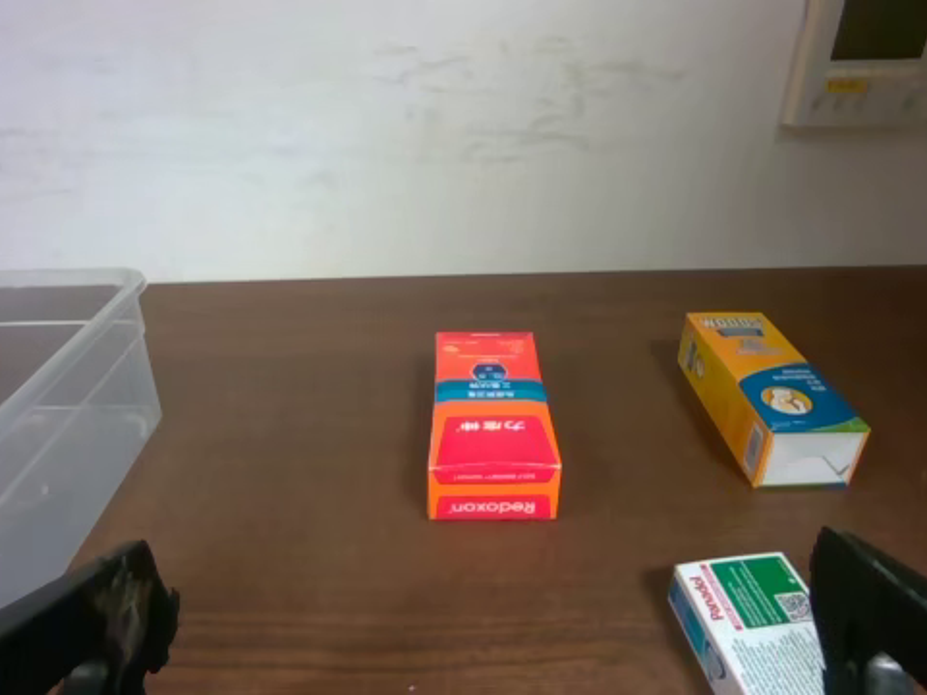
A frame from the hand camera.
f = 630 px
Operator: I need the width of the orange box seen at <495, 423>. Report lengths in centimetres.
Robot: 6 centimetres, roughly.
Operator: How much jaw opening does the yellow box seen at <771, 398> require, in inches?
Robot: 3 inches, roughly.
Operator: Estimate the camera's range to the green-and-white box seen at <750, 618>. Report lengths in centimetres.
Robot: About 25 centimetres.
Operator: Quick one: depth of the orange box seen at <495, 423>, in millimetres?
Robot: About 348 millimetres.
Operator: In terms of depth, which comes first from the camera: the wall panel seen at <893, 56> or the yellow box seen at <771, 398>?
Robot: The yellow box is closest.
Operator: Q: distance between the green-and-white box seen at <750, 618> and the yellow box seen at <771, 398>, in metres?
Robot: Close to 0.15 metres.
